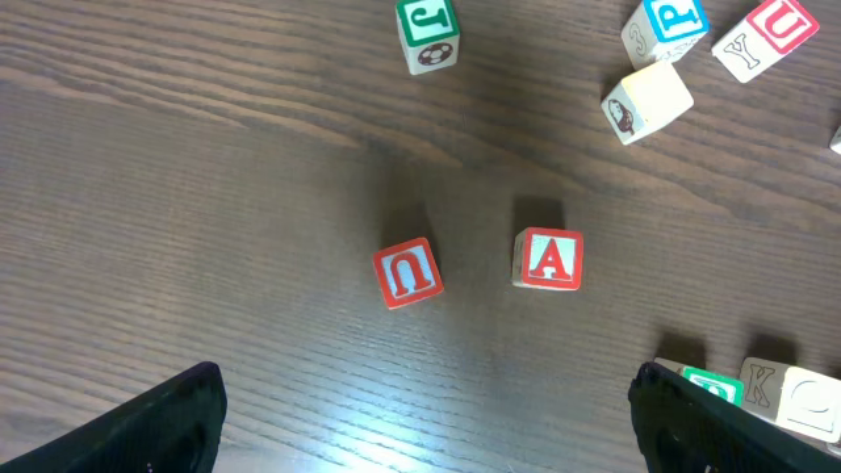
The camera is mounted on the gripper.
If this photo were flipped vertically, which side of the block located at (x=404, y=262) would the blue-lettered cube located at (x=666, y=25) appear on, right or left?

right

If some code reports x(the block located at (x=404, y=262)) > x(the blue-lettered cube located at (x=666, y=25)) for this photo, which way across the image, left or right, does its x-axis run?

left

